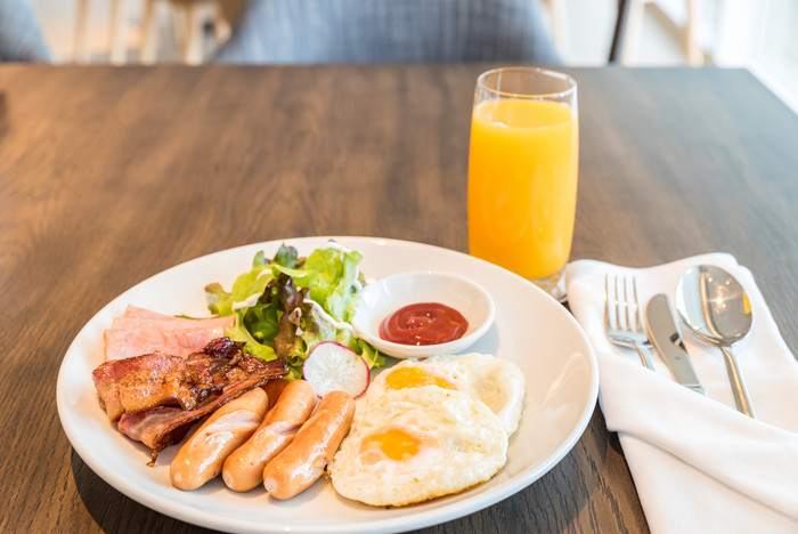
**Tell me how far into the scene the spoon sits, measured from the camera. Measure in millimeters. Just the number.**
596

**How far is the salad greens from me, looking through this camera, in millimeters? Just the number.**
596

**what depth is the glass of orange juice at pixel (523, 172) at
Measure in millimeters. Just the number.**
646

